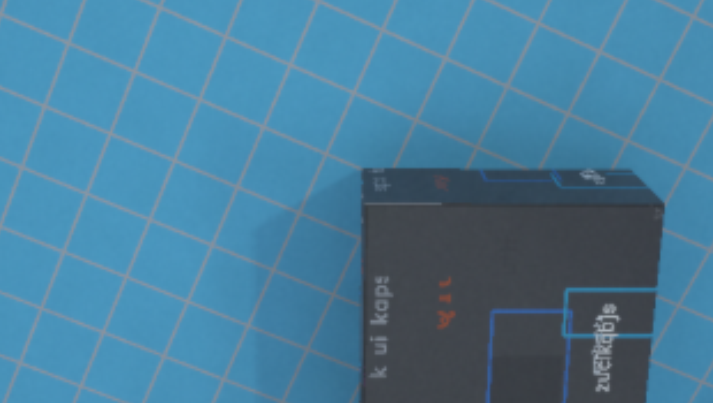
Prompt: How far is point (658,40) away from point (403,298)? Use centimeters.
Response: roughly 10 centimeters

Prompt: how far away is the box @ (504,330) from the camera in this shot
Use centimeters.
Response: roughly 29 centimeters

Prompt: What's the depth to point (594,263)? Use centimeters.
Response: roughly 28 centimeters

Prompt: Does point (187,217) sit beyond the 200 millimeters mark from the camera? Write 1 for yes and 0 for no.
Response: 1

